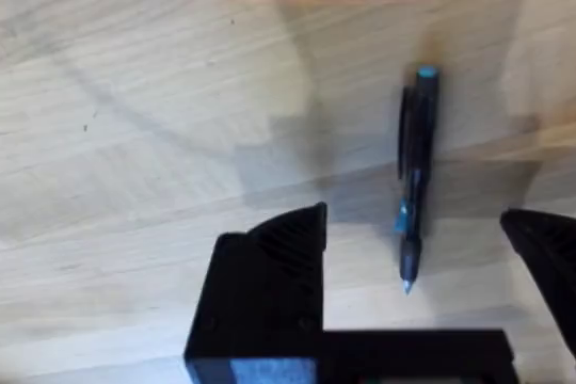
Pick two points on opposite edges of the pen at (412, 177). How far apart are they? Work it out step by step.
Physical size: about 1.6 cm
Edge pixels: (397, 177), (428, 179)
Size in pixels = sqrt((428 - 397)^2 + (179 - 177)^2) = 31 px
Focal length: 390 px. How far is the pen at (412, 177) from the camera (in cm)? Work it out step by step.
Distance = focal length * physical size / size in pixels = 390 * 1.6 / 31 = 20.1 cm
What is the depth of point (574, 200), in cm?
21.2
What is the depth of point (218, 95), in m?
0.181
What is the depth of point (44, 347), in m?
0.302
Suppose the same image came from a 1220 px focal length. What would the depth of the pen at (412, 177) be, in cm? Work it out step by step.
Distance = focal length * physical size / size in pixels = 1220 * 1.6 / 31 = 63.0 cm
